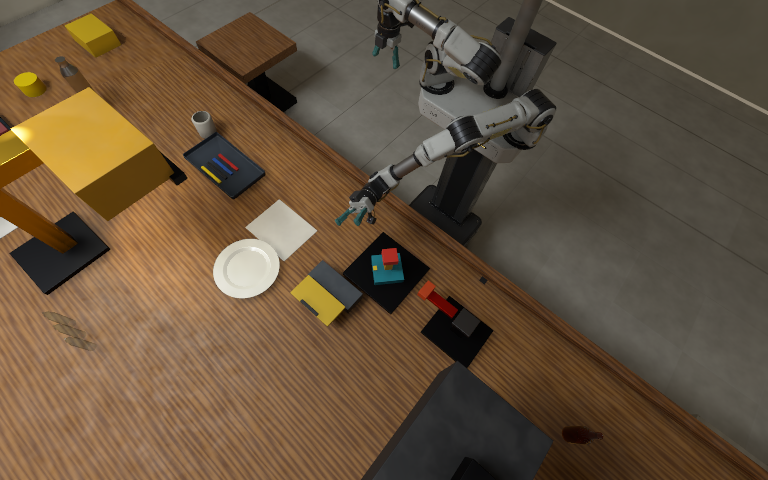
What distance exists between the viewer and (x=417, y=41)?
10.758ft

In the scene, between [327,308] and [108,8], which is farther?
[108,8]

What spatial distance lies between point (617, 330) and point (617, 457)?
120.5 centimetres

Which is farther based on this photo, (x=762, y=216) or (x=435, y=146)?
(x=762, y=216)

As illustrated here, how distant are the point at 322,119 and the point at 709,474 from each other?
274.8 centimetres

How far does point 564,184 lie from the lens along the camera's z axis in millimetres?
2687

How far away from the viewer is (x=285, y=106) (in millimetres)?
2769

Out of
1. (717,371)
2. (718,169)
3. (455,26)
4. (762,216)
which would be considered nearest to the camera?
(455,26)

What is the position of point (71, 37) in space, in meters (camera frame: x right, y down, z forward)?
(-1.576, -1.021, 1.883)

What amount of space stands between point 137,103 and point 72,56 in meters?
0.480

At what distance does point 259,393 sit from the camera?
121.6cm

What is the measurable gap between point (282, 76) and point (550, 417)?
9.491ft

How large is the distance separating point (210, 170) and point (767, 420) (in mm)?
3158

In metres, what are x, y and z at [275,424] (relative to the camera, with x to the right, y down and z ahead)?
(-0.343, 0.583, 1.179)

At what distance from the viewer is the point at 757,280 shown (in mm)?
2448

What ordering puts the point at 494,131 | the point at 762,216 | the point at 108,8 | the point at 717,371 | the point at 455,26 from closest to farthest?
the point at 455,26 < the point at 494,131 < the point at 108,8 < the point at 717,371 < the point at 762,216

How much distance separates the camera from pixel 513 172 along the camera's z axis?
8.862 feet

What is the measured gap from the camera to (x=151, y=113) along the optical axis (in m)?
1.703

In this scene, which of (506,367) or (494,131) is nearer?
(494,131)

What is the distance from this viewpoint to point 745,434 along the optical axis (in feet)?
6.602

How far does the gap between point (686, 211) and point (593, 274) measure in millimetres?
965

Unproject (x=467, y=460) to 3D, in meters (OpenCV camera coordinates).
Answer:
(0.139, 0.367, 0.622)

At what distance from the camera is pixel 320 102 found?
2.868m
